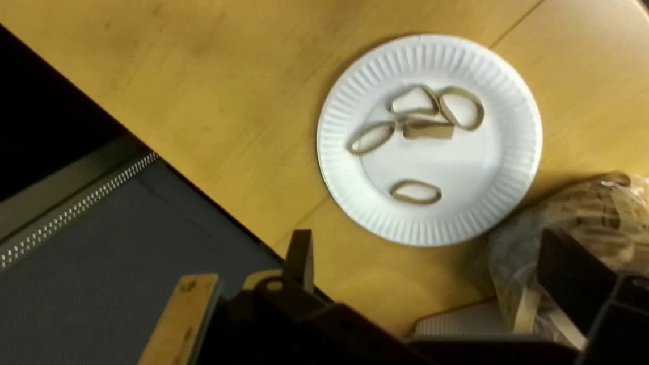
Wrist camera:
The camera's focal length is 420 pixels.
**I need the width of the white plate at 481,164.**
22.8 cm

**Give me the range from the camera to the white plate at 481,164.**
43.3 cm

